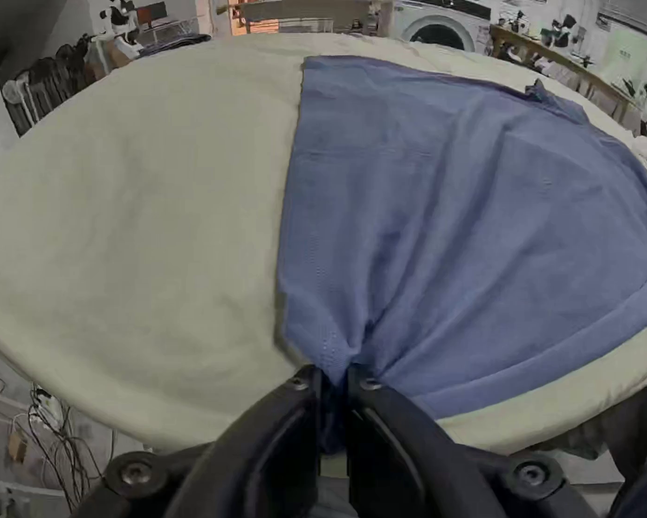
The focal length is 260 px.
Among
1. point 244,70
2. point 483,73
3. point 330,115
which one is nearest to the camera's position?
point 330,115

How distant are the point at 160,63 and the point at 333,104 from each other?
1.937ft

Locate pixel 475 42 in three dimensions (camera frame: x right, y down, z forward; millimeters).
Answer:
(887, -1266, 1040)

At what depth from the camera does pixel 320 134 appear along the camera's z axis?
0.746 feet

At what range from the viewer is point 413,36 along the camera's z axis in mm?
1101

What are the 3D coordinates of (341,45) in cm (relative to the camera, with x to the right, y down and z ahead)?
(4.0, -51.8, 51.1)

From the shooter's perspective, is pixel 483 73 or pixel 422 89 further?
pixel 483 73

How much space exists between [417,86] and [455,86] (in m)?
0.09

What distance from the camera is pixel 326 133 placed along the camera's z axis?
0.23 metres

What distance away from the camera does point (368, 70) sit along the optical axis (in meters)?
0.33

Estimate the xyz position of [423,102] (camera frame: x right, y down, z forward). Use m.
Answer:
(0.120, -0.188, 0.270)

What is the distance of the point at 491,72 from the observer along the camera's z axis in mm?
492

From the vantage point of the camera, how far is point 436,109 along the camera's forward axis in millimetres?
260

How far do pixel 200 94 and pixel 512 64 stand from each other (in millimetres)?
1236

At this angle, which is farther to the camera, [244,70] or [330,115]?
[244,70]

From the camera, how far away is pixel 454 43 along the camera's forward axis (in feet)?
3.58

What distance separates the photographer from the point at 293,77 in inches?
12.47

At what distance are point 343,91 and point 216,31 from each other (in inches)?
265.00

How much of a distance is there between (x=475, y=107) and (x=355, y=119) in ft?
0.59

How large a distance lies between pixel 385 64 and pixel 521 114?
0.23 meters

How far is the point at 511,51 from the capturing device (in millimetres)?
3915

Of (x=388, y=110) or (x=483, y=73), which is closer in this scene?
(x=388, y=110)

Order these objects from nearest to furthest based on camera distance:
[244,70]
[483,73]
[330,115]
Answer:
[330,115]
[244,70]
[483,73]
